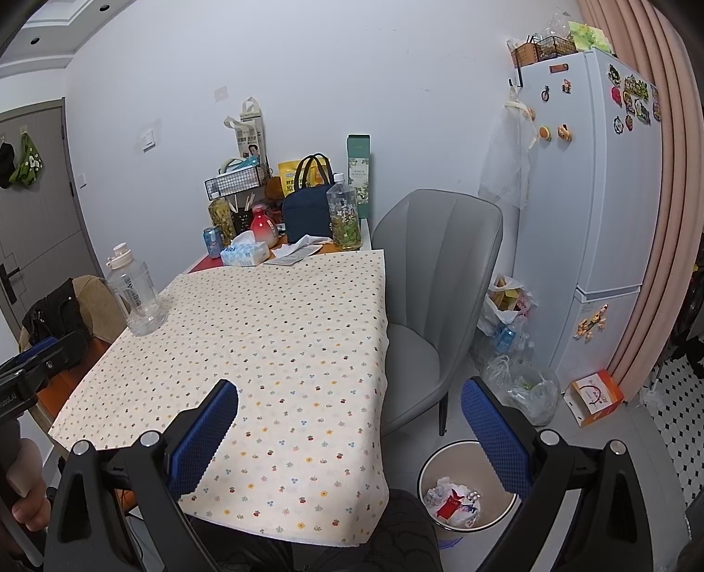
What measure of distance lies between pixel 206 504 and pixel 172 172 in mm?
1461

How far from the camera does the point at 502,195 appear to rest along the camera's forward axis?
3.651 feet

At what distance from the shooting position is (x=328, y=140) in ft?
3.590

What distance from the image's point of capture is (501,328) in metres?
1.088

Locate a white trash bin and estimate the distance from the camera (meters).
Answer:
(471,482), 0.629 meters

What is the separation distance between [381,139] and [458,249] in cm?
64.2

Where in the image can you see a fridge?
(588, 213)

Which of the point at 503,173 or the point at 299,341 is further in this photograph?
the point at 503,173

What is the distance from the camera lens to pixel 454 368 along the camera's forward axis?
0.708 m

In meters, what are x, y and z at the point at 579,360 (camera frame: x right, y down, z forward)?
(0.993, 0.310, 0.906)

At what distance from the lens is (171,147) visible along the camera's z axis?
1.093m

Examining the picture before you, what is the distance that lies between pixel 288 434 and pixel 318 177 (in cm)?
89.7

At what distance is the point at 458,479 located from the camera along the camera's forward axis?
0.649m

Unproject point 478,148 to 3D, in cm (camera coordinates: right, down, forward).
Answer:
(55.9, -61.3, 106.0)

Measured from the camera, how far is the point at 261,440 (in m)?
0.323

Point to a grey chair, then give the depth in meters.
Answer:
[436,283], 0.844 meters

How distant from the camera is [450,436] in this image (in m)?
1.002

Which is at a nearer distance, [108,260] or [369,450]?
[369,450]

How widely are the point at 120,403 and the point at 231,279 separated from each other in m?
0.486

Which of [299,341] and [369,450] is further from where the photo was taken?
[299,341]
